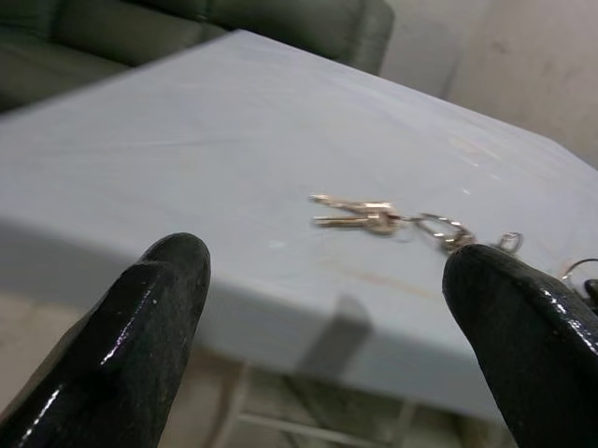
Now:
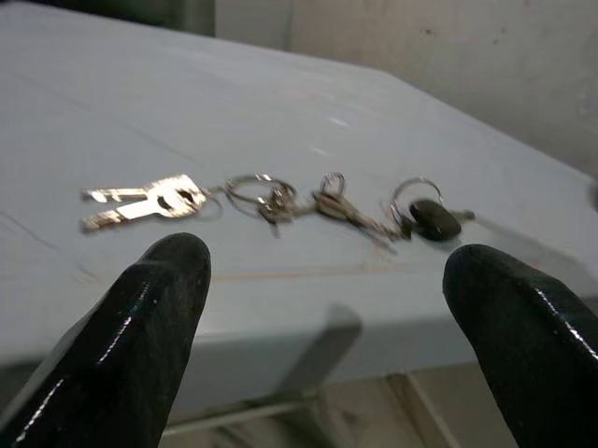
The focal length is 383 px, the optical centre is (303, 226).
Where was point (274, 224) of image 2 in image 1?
hidden
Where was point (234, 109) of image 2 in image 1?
[413, 151]
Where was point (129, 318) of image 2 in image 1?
on the gripper
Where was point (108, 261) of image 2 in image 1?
[335, 253]
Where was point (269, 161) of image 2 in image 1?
[448, 205]
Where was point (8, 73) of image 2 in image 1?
[249, 89]
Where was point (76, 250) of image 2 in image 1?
[313, 238]
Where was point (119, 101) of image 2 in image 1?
[324, 125]
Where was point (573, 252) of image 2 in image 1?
out of view
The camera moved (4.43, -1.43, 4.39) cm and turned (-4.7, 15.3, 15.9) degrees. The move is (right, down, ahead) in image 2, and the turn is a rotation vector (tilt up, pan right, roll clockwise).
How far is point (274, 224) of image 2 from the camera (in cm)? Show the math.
Same point in image 1: hidden, so can't triangulate
Estimated depth ≈ 20.7 cm
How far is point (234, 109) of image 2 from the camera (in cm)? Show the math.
Same point in image 1: (413, 151)
Lens distortion: small
Corrected for the turn = (413, 151) rotated by (4.7, -15.3, -15.9) degrees = (282, 108)
Parallax in x = 282 - 234 = 48 px
Pixels from centre = 282 - 303 = -21 px
Depth = (focal length · move right - pixels from centre · move ahead) / parallax = (383 · 4.43 - (-21) · 4.39) / 48 = (1696.69 - (-92.19)) / 48 = 1788.88 / 48 = 37.3 cm
